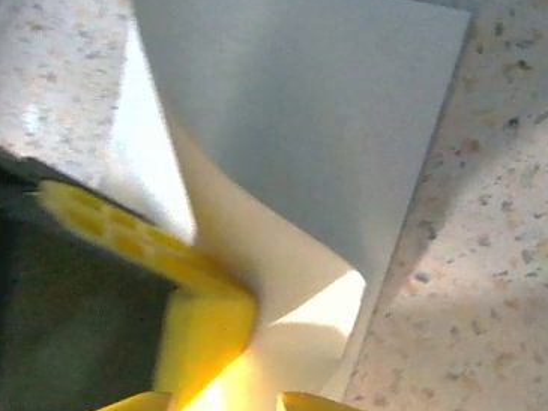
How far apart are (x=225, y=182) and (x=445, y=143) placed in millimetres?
58

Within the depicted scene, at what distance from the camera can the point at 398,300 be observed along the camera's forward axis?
13.4 centimetres

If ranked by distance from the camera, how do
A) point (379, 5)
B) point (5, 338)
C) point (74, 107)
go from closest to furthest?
point (5, 338)
point (379, 5)
point (74, 107)

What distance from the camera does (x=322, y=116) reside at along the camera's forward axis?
0.458 ft

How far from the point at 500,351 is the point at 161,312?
0.069 meters

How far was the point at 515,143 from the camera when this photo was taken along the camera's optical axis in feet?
0.387

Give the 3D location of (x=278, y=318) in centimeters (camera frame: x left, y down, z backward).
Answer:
(-0.1, 2.9, -15.1)

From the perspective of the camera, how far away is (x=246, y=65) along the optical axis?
14.9 centimetres

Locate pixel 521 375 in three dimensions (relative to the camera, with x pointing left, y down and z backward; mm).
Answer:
(-49, 34, -122)

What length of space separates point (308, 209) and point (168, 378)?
0.052 m

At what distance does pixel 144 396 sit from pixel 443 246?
2.82 inches

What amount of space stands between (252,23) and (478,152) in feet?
0.207

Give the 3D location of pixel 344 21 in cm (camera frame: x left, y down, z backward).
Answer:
(-1.6, -4.1, -13.4)

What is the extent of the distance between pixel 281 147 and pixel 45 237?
2.49 inches

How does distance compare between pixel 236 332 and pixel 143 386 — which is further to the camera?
pixel 236 332

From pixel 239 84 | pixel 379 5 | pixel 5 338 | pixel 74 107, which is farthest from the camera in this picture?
pixel 74 107

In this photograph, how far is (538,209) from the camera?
0.117 meters

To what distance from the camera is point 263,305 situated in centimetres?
15.3

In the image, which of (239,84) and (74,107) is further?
(74,107)

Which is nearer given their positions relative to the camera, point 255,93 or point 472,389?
point 472,389

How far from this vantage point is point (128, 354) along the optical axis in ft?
0.387

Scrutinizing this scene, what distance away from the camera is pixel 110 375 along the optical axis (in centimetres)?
11.8

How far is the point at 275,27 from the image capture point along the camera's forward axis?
0.472 feet
